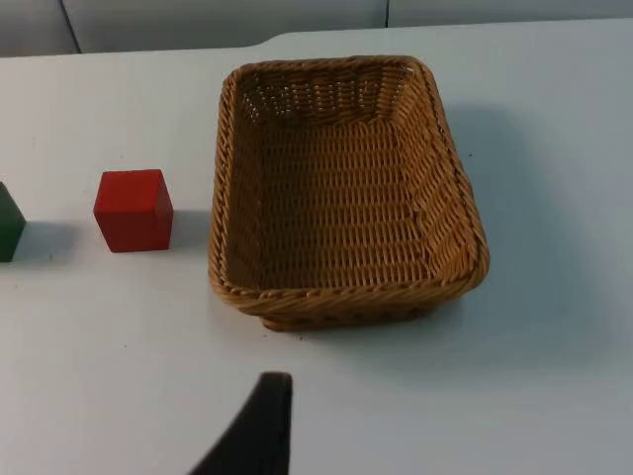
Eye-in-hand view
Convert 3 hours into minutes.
3 hours is 180 minutes.

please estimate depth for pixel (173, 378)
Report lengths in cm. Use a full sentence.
Pixel (173, 378) is at a depth of 44.3 cm.

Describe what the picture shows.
An empty woven brown basket sits on a white table beside a red cube, with part of a green block at the left edge and a dark gripper part at the bottom.

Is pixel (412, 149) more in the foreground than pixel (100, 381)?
nope

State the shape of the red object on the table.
A cube

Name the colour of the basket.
Brown

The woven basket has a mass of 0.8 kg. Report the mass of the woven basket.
The woven basket has a mass of 0.8 kg.

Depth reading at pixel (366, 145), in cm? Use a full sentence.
From the lens, pixel (366, 145) is about 59.6 cm away.

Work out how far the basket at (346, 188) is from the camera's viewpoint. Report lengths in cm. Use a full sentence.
The scene depth at the basket at (346, 188) is 55.7 cm.

